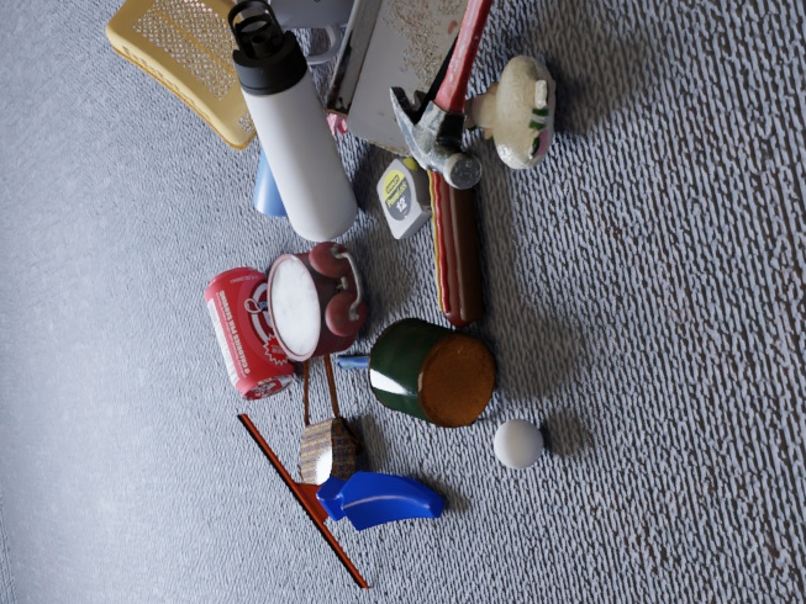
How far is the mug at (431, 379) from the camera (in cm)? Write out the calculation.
Opposite edges: (369, 352), (493, 393)
Physical span: about 11.3 cm
Span in pixels = sqrt((493 - 369)^2 + (393 - 352)^2) = 131 px
Focal length: about 1130 px
Distance from the camera = focal length * physical span / span in pixels = 1130 * 11.3 / 131 = 97.5 cm
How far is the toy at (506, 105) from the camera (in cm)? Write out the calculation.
Opposite edges: (470, 128), (539, 59)
Physical span: about 7.5 cm
Span in pixels = sqrt((539 - 470)^2 + (128 - 59)^2) = 98 px
Distance from the camera = focal length * physical span / span in pixels = 1130 * 7.5 / 98 = 86.5 cm
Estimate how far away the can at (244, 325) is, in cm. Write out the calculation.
Opposite edges: (228, 269), (269, 395)
Physical span: about 15.2 cm
Span in pixels = sqrt((269 - 228)^2 + (395 - 269)^2) = 133 px
Distance from the camera = focal length * physical span / span in pixels = 1130 * 15.2 / 133 = 129.1 cm
